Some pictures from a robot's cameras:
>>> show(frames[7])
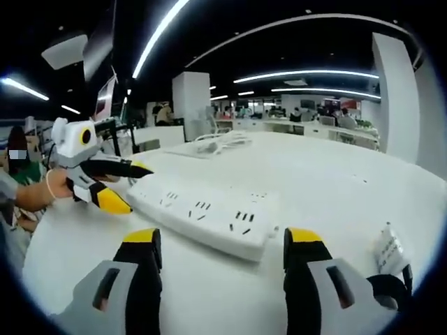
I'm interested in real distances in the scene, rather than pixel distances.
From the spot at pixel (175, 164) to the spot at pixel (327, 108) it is 488.4 cm.
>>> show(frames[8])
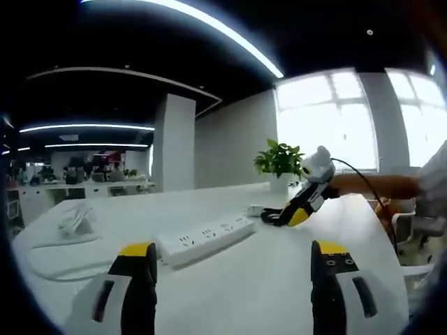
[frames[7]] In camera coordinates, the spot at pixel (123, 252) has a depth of 6.2 cm.
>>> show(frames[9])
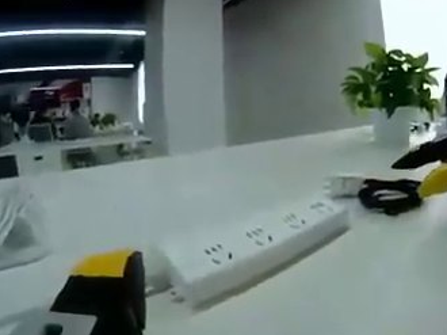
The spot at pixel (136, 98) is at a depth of 504.2 cm.
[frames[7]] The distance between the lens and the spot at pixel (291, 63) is 328.9 cm.
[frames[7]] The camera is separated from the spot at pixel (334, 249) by 9.6 cm.
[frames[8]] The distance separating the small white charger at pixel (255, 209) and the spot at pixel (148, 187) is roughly 299.2 cm.
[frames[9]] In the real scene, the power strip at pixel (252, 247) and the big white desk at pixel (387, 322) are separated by 12.9 cm, point to point.
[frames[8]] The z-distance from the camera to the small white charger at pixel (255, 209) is 42.1 cm.
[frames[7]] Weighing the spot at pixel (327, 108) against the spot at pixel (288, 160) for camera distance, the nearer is the spot at pixel (288, 160).
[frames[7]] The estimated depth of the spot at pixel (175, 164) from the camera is 38.1 cm.
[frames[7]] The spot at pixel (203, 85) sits 422.5 cm from the camera.
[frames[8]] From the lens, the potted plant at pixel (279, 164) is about 93.2 cm away.
